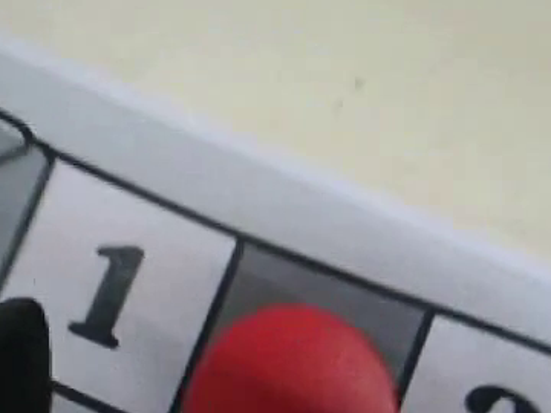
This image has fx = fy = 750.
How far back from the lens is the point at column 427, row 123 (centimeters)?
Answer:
17.4
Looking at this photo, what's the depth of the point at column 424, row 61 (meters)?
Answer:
0.174
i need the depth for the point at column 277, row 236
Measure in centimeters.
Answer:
17.3
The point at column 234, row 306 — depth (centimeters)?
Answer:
17.2
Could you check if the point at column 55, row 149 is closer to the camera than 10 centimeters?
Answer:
no
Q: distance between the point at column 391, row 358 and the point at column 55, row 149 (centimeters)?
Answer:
9.0
